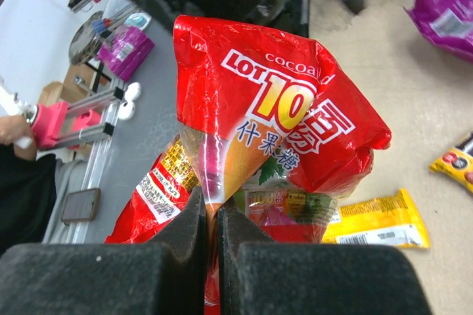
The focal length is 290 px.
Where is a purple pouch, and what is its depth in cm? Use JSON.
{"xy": [122, 57], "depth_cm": 74.0}
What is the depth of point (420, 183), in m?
0.318
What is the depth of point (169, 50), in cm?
72.2
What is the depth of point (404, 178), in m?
0.328
